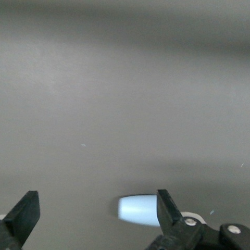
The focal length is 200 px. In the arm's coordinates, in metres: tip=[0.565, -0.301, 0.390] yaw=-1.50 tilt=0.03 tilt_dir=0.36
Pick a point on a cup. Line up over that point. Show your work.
Cup: pixel (138, 210)
Going straight down, the gripper lands at: (109, 140)
Gap right in the image ≈ 0.075 m
Gap up in the image ≈ -0.177 m
Image right, in the arm's axes = (cos(yaw), sin(yaw)) = (cos(-1.50), sin(-1.50)) = (0.071, -0.997)
Image up, in the arm's axes = (-sin(yaw), cos(yaw)) = (0.997, 0.071)
Move = gap right * image right + gap up * image up = 0.075 * (0.071, -0.997) + (-0.177) * (0.997, 0.071) = (-0.171, -0.087) m
New position = tip + move = (0.565, -0.301) + (-0.171, -0.087) = (0.394, -0.388) m
Length of the move = sqrt((-0.171)^2 + (-0.087)^2) = 0.192 m
Lined up before moving (within 0.02 m)? 0.192 >= 0.02, so no
